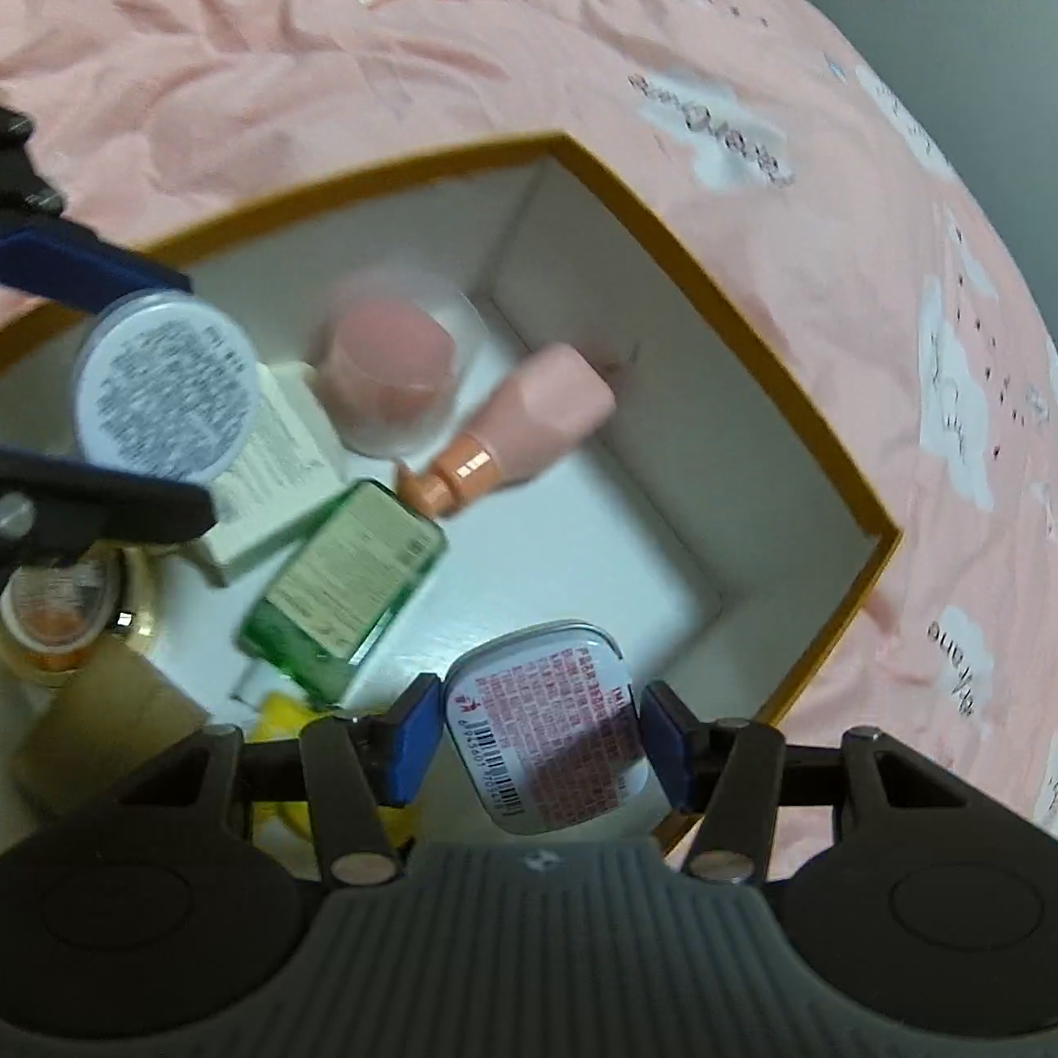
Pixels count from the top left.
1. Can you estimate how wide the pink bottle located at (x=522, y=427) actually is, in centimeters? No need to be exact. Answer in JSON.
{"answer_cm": 4}
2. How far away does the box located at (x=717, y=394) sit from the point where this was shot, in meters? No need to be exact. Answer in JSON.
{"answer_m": 0.23}
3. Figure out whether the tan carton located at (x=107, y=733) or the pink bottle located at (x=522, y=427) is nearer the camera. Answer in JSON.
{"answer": "tan carton"}
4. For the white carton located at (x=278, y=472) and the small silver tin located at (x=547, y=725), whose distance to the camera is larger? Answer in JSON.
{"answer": "white carton"}
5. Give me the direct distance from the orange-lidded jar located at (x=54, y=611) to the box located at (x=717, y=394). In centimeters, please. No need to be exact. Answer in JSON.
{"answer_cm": 26}
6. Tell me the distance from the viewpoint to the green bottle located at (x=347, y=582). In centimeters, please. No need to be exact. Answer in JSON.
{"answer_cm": 21}
